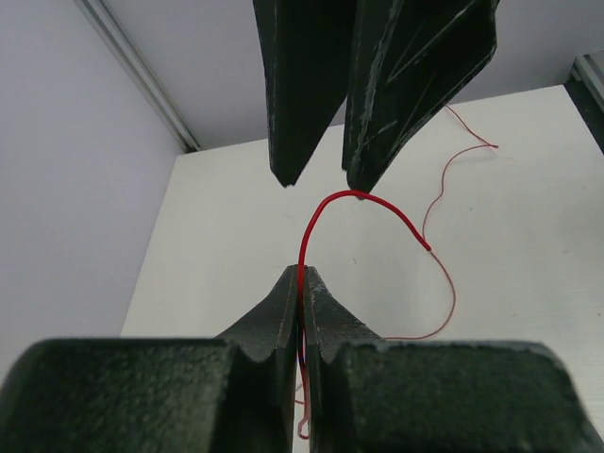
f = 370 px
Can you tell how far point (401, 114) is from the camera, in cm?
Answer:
Approx. 12.5 centimeters.
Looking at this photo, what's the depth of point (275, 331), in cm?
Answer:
Approx. 8.2 centimeters.
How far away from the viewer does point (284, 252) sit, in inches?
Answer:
Approx. 21.7 inches.
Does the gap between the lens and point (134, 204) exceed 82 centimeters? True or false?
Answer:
False.
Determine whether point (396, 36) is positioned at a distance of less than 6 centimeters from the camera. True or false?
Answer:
False.
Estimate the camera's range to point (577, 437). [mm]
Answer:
Approx. 29 millimeters.
